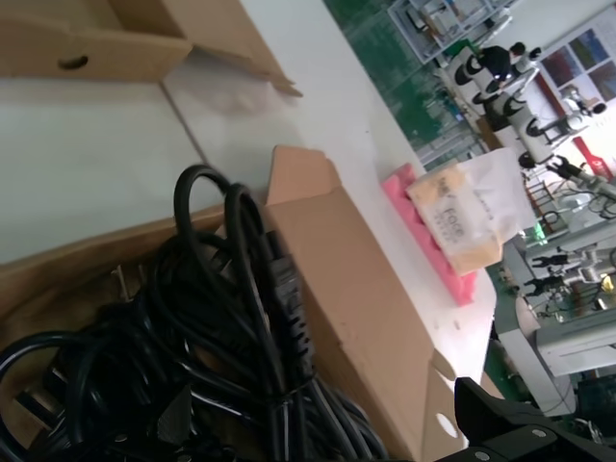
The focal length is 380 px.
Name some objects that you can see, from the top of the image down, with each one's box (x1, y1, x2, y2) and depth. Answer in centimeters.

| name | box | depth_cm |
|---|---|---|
| open cardboard box | [0, 0, 301, 96] | 26.5 |
| open cardboard box | [0, 146, 464, 462] | 32.0 |
| clear plastic bag | [407, 148, 536, 275] | 53.0 |
| pink foam block | [382, 164, 477, 306] | 57.1 |

